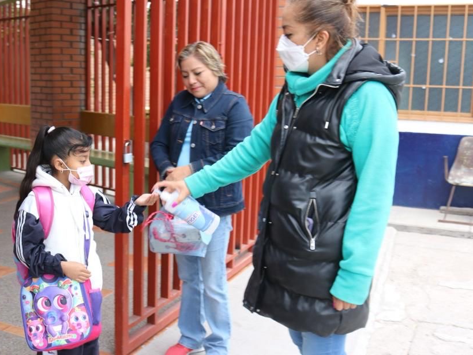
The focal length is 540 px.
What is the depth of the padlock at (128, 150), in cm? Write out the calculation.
Endpoints: (128, 139), (128, 164)
Physical size ≈ 13.2 cm
Size in the image = 164 − 139 = 25 px
Depth = focal length × physical size ÷ size in the image = 540 × 13.2 ÷ 25 = 285.1 cm
